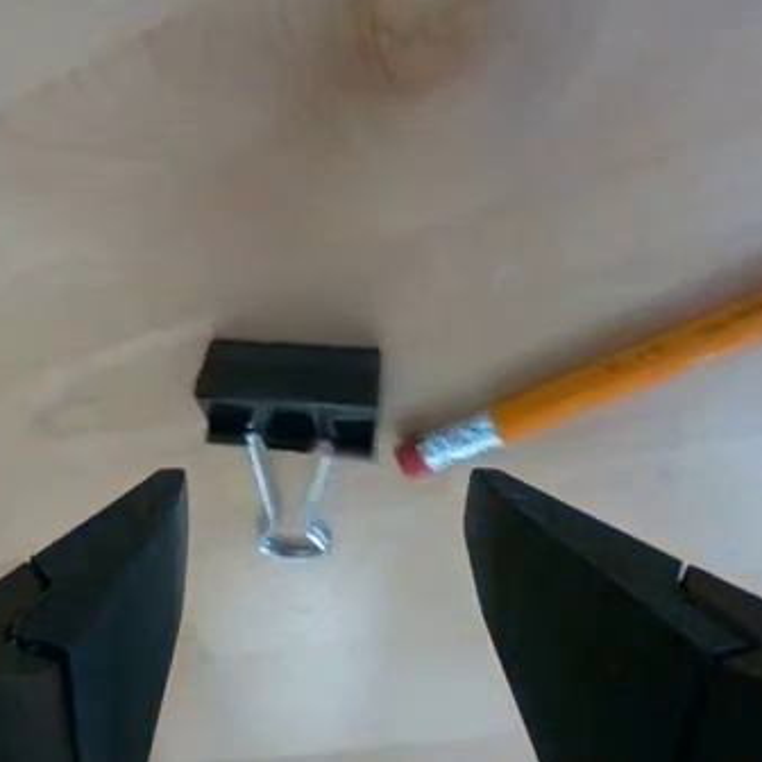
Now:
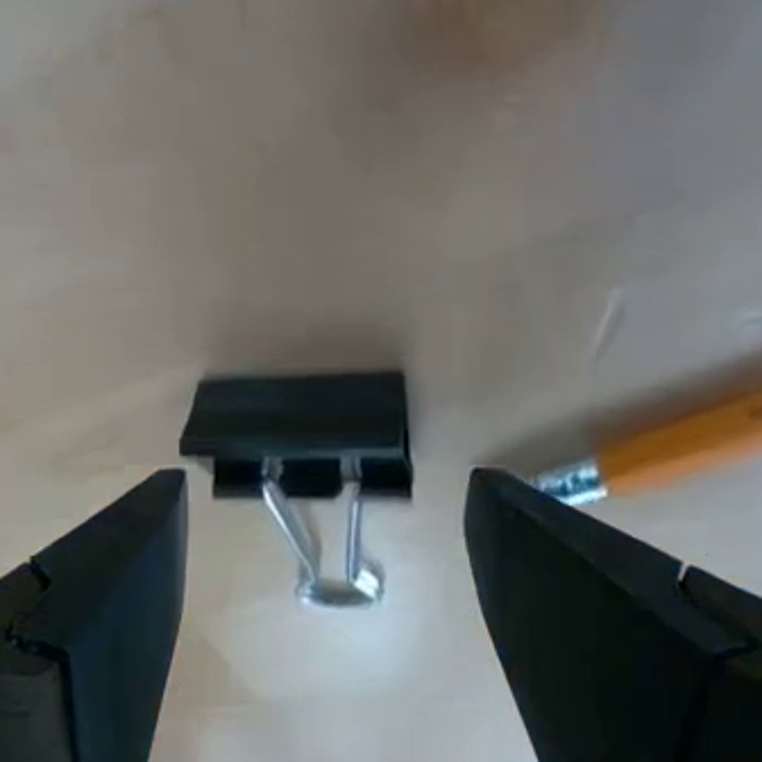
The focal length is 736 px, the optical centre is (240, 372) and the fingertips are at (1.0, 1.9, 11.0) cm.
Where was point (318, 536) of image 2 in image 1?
[279, 484]
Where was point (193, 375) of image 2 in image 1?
[186, 336]
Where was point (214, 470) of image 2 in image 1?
[209, 417]
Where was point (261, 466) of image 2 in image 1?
[250, 419]
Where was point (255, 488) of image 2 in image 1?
[240, 440]
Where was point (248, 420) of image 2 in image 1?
[247, 378]
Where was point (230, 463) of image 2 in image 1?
[223, 414]
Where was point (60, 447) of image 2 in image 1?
[46, 403]
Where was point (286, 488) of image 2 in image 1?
[268, 443]
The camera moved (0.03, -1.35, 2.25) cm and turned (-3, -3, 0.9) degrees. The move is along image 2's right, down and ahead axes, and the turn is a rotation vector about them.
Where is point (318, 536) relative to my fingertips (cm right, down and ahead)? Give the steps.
Match in image 1: (279, 484)
Lens distortion: small
Without the rotation = (279, 484) rotated by (3, 3, -0.9) degrees = (319, 444)
Disparity in y = 444 - 536 = -92 px
Pixels from centre = 444 - 372 = 72 px
Depth = (focal length * move down - pixels from centre * move ahead) / disparity = (736 * (-1.35) - 72 * 2.25) / (-92) = (-993.6 - 162) / (-92) = -1155.6 / (-92) = 12.6 cm
Right of the camera = (x - centre x) * depth / focal length = (318 - 240) * 12.6 / 736 = 1.3 cm
Down from the camera = (y - centre y) * depth / focal length = (536 - 372) * 12.6 / 736 = 2.8 cm
Offset = (right, down, depth) - fingertips = (1.3, 2.8, 12.6) - (1.0, 1.9, 11.0) = (0.3, 0.9, 1.6) cm
Between the fingers? maybe
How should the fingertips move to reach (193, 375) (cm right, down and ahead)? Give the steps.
Match in image 1: (186, 336)
Lens distortion: small
Without the rotation = (186, 336) rotated by (3, 3, -0.9) degrees = (224, 298)
Disparity in y = 298 - 375 = -77 px
Pixels from centre = 298 - 372 = -74 px
Depth = (focal length * move down - pixels from centre * move ahead) / disparity = (736 * (-1.35) - (-74) * 2.25) / (-77) = (-993.6 - (-166.5)) / (-77) = -827.1 / (-77) = 10.7 cm
Right of the camera = (x - centre x) * depth / focal length = (193 - 240) * 10.7 / 736 = -0.7 cm
Down from the camera = (y - centre y) * depth / focal length = (375 - 372) * 10.7 / 736 = 0.0 cm
Offset = (right, down, depth) - fingertips = (-0.7, 0.0, 10.7) - (1.0, 1.9, 11.0) = (-1.7, -1.9, -0.3) cm
Between the fingers? no
